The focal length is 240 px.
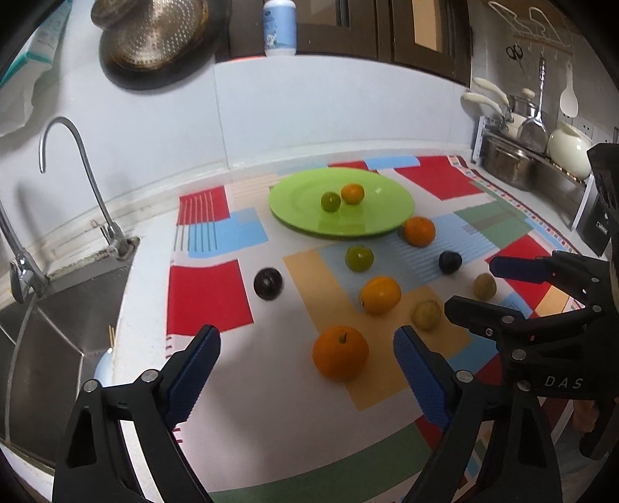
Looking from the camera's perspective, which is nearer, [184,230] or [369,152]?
[184,230]

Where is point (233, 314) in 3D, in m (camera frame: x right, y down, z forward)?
(-0.068, 0.048, 0.210)

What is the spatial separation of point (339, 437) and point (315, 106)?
1.574 feet

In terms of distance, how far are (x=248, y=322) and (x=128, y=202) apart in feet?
1.174

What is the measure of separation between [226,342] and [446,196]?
1.412 ft

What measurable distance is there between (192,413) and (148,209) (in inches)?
14.86

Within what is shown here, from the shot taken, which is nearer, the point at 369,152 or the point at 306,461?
the point at 306,461

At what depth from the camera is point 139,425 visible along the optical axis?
43 millimetres

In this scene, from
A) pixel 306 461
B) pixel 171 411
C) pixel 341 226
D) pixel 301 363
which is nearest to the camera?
pixel 171 411

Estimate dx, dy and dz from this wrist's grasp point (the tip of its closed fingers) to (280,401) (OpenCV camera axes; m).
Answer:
(-0.019, 0.066, 0.020)

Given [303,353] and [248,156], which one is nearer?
[303,353]

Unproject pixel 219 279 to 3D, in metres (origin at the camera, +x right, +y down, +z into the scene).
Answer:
(-0.095, 0.018, 0.246)

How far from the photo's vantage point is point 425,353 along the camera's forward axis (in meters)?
0.081

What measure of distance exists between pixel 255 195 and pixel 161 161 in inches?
7.54

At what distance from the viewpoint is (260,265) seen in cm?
26.1

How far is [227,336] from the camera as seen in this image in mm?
193

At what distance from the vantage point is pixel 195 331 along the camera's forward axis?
7.50 inches

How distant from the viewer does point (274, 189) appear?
0.363 metres

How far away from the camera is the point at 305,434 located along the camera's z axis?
0.131 metres

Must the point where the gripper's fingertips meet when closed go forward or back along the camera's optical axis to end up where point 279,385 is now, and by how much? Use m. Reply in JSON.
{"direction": "forward", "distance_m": 0.030}

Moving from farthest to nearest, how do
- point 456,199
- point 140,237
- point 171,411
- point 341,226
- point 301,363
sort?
1. point 456,199
2. point 140,237
3. point 341,226
4. point 301,363
5. point 171,411

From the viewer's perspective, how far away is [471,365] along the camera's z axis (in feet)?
0.508

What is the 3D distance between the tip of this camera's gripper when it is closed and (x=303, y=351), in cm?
6.3

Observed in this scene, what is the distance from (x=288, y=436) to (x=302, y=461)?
0.021 m

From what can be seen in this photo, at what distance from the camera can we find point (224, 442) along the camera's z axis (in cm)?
12.3

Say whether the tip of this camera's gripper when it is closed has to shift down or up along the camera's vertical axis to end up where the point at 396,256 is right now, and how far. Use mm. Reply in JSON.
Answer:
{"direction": "up", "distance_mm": 42}

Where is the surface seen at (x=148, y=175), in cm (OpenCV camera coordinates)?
(-28.8, -16.0, 34.2)
